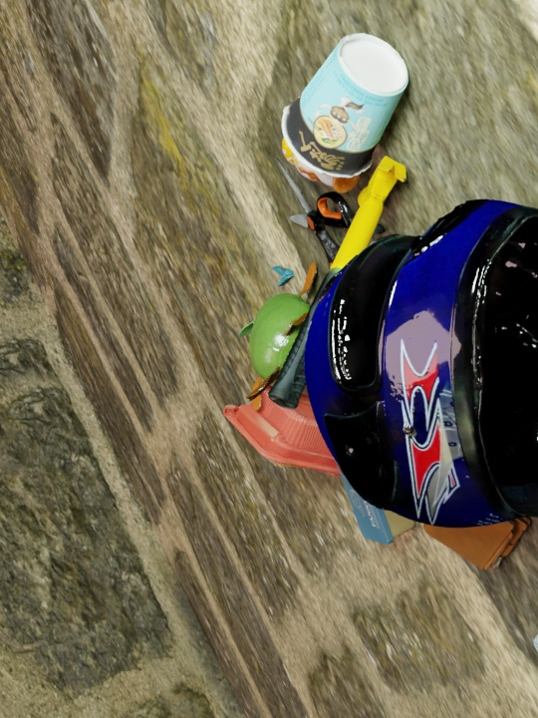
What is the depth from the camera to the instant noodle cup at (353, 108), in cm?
94.9
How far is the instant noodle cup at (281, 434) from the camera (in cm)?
135.0
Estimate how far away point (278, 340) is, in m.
1.229
